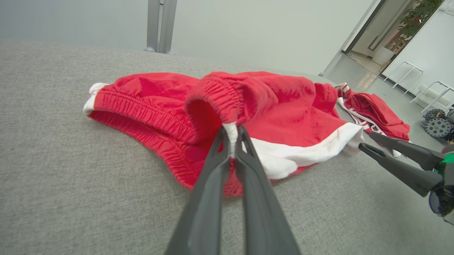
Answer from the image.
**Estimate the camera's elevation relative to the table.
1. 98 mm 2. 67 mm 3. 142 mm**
3.

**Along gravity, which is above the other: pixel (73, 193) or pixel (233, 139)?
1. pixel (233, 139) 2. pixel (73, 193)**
1.

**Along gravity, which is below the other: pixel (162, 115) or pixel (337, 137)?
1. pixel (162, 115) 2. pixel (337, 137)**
1.

